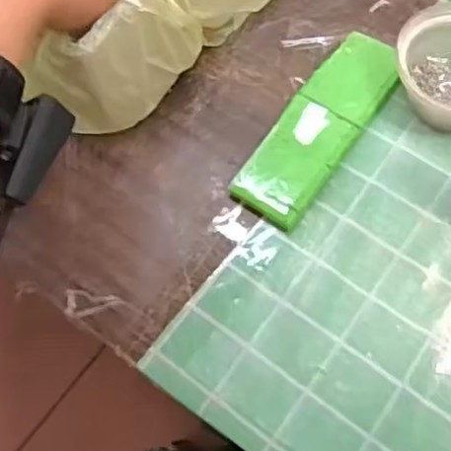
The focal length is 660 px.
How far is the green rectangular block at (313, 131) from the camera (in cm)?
50.8
